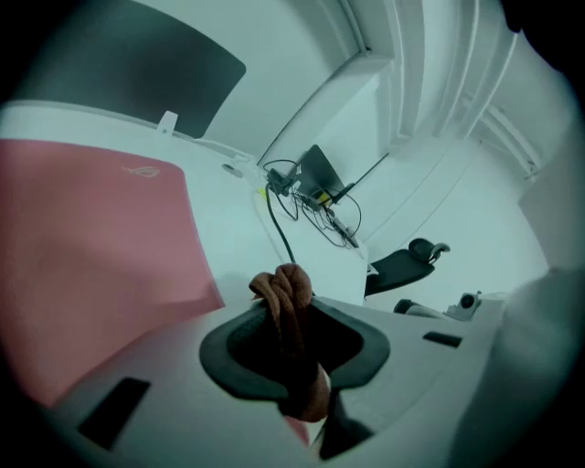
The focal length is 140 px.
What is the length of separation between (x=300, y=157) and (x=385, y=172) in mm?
1234

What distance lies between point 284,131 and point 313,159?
27.0 cm

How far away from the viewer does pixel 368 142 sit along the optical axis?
0.937 metres

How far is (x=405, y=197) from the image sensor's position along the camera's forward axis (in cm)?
120.9

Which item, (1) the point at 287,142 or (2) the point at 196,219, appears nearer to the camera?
(2) the point at 196,219

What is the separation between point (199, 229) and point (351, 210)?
1.596 meters

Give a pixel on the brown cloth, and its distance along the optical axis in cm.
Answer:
[284, 293], 9.8 cm

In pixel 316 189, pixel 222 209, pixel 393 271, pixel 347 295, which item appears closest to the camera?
pixel 222 209

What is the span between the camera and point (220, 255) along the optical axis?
0.483 feet

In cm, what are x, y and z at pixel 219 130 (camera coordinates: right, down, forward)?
(-32.9, -46.8, 50.2)

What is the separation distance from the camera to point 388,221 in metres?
1.314

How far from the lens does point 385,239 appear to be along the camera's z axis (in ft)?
4.361

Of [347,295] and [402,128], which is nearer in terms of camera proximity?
[347,295]

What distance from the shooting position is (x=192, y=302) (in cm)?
9.2

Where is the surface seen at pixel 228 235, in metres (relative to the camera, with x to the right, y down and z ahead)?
(-0.087, 0.004, 0.178)

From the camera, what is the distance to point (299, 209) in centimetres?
52.5

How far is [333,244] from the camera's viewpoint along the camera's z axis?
0.515m

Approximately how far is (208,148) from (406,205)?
1704 mm
